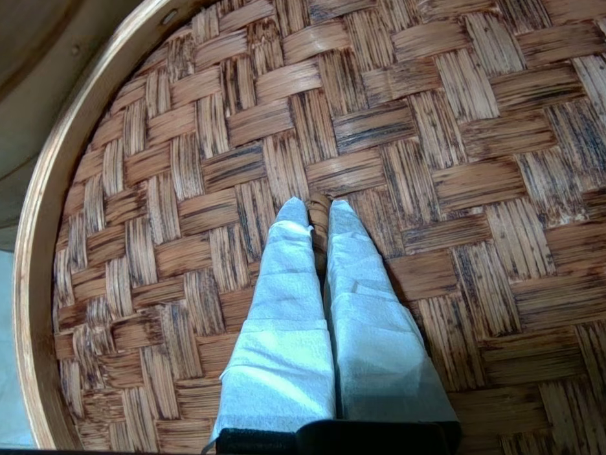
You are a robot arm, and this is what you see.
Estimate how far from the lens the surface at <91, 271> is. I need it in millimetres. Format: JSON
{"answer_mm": 158}

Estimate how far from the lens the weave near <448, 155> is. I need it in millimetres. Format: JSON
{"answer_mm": 126}

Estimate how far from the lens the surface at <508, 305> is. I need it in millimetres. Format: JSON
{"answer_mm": 117}

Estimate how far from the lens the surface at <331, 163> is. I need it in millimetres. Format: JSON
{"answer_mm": 136}

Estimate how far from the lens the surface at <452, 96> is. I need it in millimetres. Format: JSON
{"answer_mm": 132}

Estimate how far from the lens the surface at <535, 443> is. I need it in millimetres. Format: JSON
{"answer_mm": 114}

